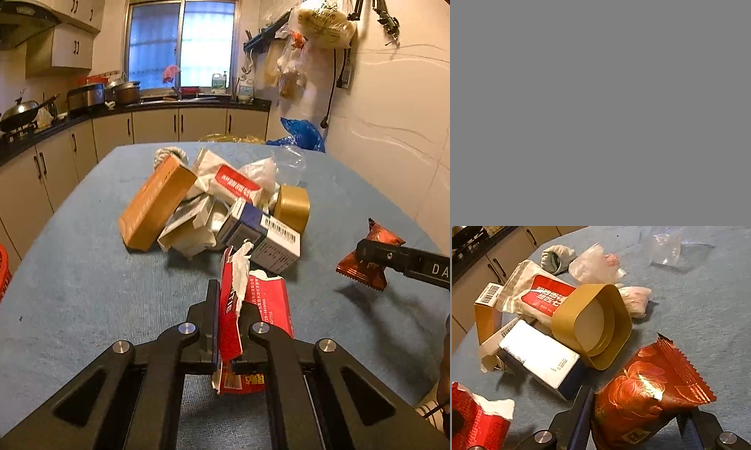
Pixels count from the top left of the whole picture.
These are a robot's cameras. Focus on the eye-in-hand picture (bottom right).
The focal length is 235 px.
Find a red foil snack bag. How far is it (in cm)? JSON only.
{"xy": [645, 404], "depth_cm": 9.3}
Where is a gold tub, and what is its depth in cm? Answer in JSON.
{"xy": [595, 325], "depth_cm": 21.2}
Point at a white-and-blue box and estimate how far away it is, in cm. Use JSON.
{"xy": [540, 360], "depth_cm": 18.3}
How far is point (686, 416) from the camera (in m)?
0.096
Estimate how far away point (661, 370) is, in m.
0.104
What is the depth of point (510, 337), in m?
0.195
